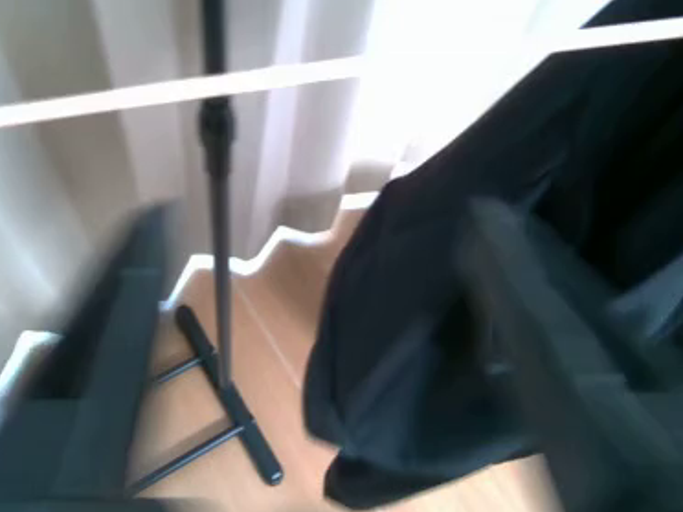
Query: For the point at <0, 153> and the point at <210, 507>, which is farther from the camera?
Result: the point at <210, 507>
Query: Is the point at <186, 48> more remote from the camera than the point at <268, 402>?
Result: no
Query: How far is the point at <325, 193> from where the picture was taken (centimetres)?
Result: 110.3 cm
